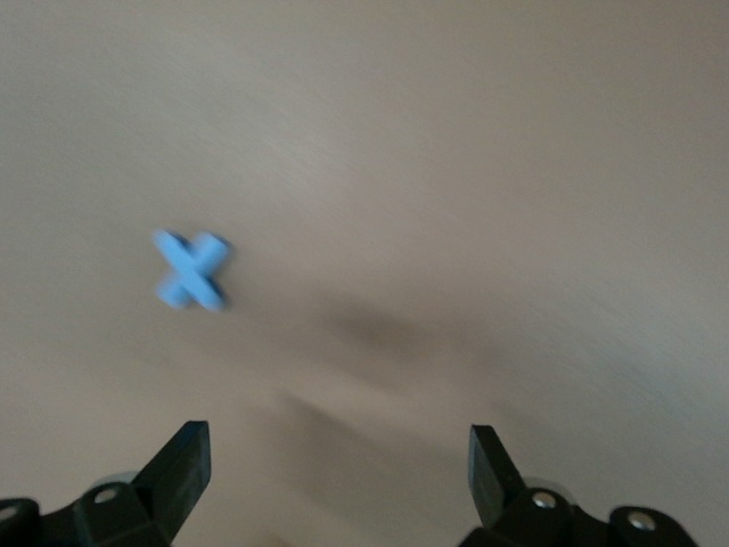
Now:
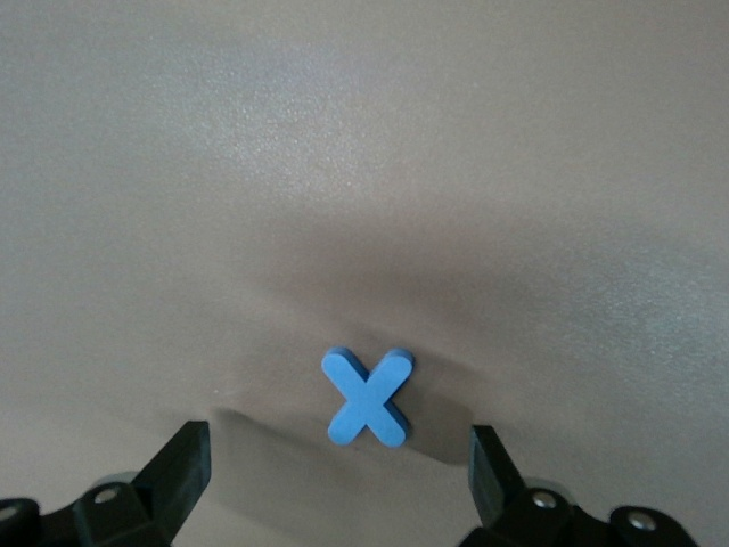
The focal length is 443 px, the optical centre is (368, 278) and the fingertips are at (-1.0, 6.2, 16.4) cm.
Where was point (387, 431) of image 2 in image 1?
[208, 297]
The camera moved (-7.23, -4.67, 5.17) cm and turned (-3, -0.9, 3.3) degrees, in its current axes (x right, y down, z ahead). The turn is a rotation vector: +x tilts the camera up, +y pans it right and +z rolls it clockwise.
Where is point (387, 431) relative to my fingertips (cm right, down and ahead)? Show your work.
Same point in image 1: (208, 297)
Lens distortion: small
With the camera's turn undone = (208, 297) rotated by (3, 0.9, -3.3) degrees = (217, 283)
Parallax in x = 217 - 387 = -170 px
Pixels from centre = 217 - 368 = -151 px
Depth = (focal length * move right - pixels from centre * move ahead) / parallax = (443 * (-7.23) - (-151) * 5.17) / (-170) = (-3202.89 - (-780.67)) / (-170) = -2422.22 / (-170) = 14.2 cm
Right of the camera = (x - centre x) * depth / focal length = (387 - 368) * 14.2 / 443 = 0.6 cm
Down from the camera = (y - centre y) * depth / focal length = (431 - 278) * 14.2 / 443 = 4.9 cm
Offset = (right, down, depth) - fingertips = (0.6, 4.9, 14.2) - (-1.0, 6.2, 16.4) = (1.6, -1.3, -2.2) cm
Between the fingers? maybe
